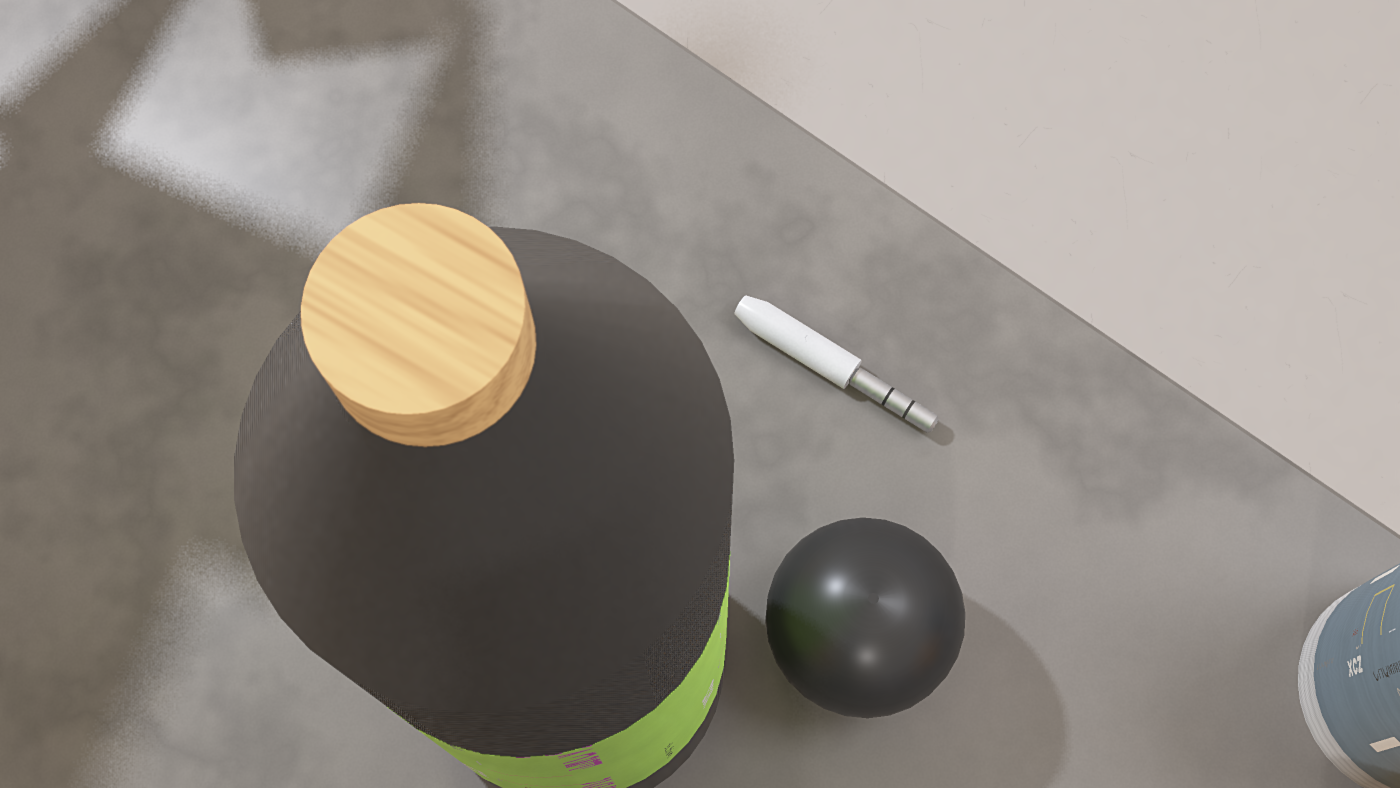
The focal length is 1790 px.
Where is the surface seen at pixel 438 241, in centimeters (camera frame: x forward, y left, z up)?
(24.3, 3.5, 2.1)

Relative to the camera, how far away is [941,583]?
0.49m

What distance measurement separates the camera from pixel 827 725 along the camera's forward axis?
531 millimetres

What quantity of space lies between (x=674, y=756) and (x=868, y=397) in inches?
5.29

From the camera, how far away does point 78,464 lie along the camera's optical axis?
0.56m

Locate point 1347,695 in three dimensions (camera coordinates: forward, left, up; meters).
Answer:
(0.494, -0.178, -0.083)

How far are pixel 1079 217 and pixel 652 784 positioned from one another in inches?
35.87

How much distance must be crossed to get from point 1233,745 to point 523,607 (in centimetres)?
31.4

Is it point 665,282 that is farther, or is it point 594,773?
point 665,282

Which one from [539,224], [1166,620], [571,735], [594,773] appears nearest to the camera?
[571,735]

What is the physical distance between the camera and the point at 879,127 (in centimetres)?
136.4

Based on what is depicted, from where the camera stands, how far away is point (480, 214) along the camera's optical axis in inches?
22.84

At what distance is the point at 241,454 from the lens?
0.31 meters

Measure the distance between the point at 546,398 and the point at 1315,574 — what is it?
35.3 centimetres

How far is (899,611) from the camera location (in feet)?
1.59

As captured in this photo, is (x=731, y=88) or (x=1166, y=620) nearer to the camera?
(x=1166, y=620)

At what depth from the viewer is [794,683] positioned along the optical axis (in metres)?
0.50

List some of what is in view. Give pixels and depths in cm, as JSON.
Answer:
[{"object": "bottle", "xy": [498, 497], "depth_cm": 26.7}]
